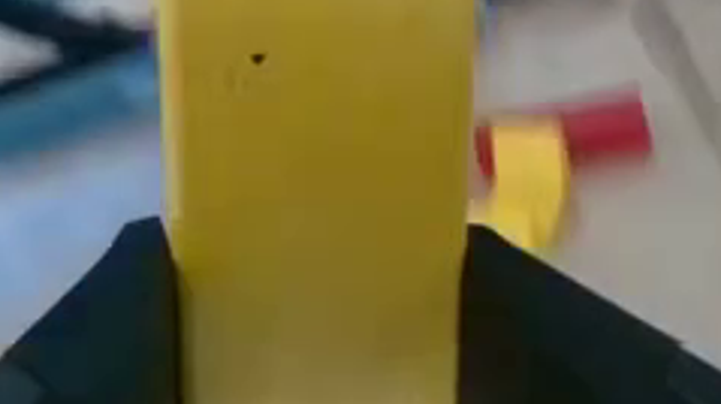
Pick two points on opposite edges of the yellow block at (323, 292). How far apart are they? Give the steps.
True span: about 2.7 cm
Edge pixels: (182, 292), (457, 292)
Span in pixels = 457 - 182 = 275 px
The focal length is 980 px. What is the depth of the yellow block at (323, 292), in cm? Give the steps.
Depth = focal length * true span / span in pixels = 980 * 2.7 / 275 = 9.6 cm
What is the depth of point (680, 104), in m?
0.437
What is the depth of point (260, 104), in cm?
9.1
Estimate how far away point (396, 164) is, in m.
0.092
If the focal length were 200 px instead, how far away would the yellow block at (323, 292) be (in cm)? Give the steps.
Depth = focal length * true span / span in pixels = 200 * 2.7 / 275 = 2.0 cm
